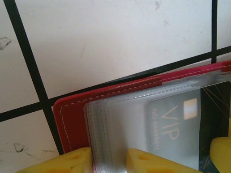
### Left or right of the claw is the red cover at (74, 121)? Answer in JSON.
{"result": "left"}

